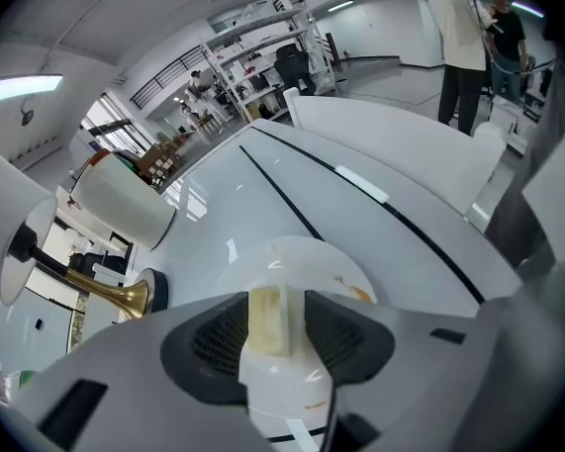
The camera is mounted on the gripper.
distance from point column 143, row 195 to point column 152, row 172 (cm): 393.2
depth reading for the small white plate (cm): 12.7
point column 398, row 194 vs point column 152, row 279 closest: point column 398, row 194
